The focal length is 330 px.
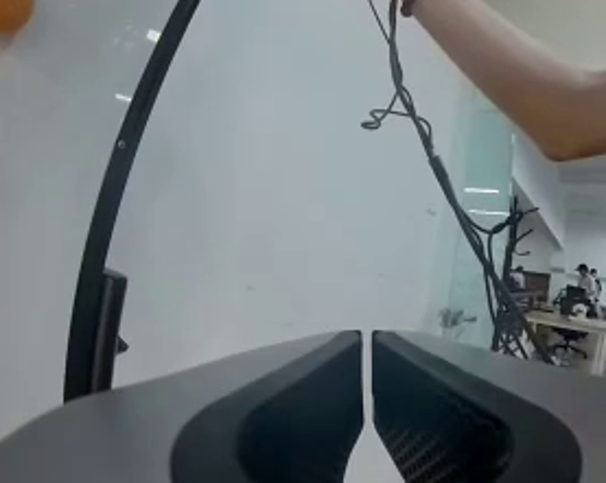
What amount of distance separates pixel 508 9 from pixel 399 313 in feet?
7.498

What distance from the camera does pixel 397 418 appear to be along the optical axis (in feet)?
0.325

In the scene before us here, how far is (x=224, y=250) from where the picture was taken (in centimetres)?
69.7

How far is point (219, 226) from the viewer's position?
2.236 feet

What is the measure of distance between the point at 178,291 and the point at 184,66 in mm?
425

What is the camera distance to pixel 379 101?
94.8 cm

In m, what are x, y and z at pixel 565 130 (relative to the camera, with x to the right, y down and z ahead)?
(0.257, -0.102, 0.246)

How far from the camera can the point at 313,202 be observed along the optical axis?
2.747ft

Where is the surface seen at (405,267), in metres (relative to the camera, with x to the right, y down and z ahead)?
(0.364, 0.103, 1.160)

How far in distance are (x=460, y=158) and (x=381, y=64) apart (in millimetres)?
677

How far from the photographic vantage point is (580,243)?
3392mm

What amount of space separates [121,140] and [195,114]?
437 mm

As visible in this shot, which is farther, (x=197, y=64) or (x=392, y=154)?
(x=392, y=154)

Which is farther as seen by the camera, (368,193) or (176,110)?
(368,193)

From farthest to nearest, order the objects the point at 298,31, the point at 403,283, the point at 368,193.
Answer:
the point at 403,283 → the point at 368,193 → the point at 298,31

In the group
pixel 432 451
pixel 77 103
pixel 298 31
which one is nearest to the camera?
pixel 432 451

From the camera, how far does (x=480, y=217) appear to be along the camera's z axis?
1571 mm

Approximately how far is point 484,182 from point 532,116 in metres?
1.518

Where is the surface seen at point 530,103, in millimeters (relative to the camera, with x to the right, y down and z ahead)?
(221, -130, 253)

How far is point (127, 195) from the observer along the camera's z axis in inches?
21.83

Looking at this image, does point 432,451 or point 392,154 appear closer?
point 432,451

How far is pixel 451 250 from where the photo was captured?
1.392 m

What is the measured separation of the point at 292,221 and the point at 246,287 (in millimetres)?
186
